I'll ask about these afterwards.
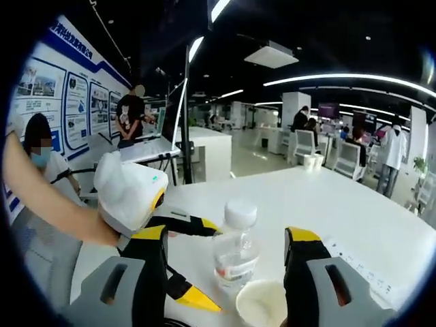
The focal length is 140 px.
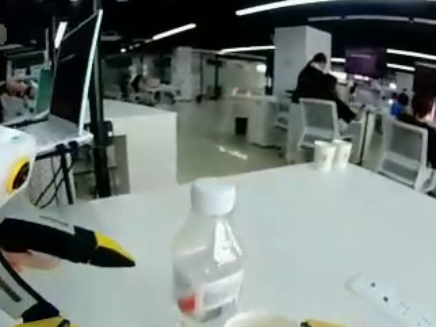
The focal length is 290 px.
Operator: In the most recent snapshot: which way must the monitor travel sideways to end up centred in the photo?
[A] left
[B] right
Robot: [B]
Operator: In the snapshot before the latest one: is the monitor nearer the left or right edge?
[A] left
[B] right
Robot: [B]
